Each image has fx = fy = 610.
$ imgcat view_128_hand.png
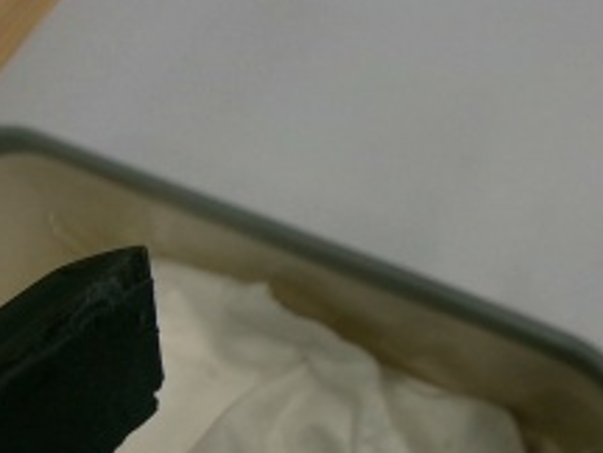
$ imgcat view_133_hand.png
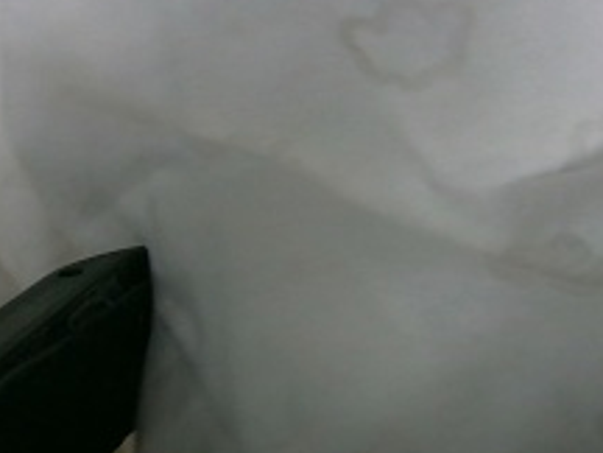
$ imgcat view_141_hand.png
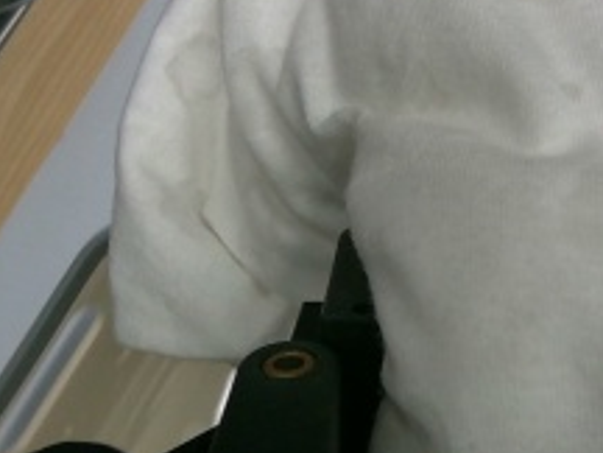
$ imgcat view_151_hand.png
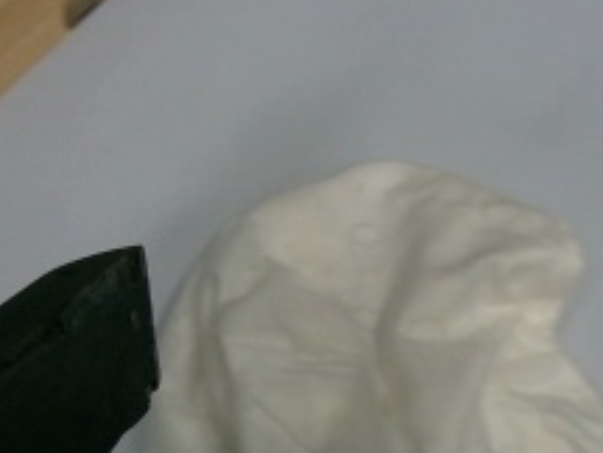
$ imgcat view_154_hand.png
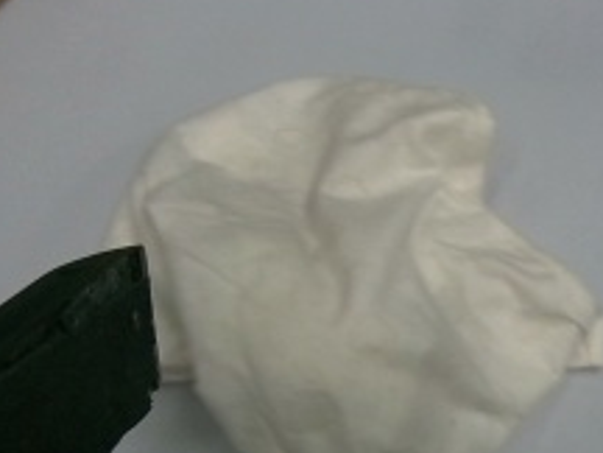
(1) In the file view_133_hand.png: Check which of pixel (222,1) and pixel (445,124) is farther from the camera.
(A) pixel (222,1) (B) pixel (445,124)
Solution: (A) pixel (222,1)
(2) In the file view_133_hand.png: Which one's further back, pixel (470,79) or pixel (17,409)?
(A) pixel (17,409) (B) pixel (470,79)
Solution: (B) pixel (470,79)
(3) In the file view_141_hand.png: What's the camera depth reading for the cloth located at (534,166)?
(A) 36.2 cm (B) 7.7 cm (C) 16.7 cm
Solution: (B) 7.7 cm
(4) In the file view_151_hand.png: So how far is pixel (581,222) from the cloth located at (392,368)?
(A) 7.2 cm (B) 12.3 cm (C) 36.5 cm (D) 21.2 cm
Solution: (B) 12.3 cm
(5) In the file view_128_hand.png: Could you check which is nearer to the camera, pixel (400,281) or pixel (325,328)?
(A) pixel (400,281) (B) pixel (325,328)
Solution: (B) pixel (325,328)
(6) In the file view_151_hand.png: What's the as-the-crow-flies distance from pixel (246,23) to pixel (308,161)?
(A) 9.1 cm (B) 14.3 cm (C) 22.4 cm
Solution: (A) 9.1 cm
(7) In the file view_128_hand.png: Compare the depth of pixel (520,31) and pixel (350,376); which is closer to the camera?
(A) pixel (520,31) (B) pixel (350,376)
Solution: (B) pixel (350,376)
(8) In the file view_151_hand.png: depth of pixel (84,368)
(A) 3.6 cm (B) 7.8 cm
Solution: (B) 7.8 cm
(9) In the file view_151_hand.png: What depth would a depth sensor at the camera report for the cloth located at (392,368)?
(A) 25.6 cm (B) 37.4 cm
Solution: (A) 25.6 cm
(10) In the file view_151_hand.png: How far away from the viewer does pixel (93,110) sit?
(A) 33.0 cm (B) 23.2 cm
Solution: (A) 33.0 cm
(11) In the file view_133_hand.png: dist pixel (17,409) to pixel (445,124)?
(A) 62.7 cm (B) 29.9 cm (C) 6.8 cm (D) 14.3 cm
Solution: (C) 6.8 cm
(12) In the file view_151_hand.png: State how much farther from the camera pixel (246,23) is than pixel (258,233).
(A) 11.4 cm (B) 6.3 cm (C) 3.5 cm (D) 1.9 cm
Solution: (B) 6.3 cm
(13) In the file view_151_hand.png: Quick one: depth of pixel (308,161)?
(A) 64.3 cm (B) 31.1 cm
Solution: (B) 31.1 cm
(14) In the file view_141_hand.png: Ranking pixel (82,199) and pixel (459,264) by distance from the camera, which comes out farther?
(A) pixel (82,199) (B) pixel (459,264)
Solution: (A) pixel (82,199)
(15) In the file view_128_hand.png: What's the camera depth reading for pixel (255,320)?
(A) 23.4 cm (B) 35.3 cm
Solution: (A) 23.4 cm
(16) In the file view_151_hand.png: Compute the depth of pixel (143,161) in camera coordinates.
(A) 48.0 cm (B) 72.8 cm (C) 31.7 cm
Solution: (C) 31.7 cm
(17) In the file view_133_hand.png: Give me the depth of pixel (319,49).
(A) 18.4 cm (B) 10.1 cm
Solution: (B) 10.1 cm
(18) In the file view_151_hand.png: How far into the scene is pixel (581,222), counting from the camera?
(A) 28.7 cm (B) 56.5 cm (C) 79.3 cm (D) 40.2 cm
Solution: (A) 28.7 cm
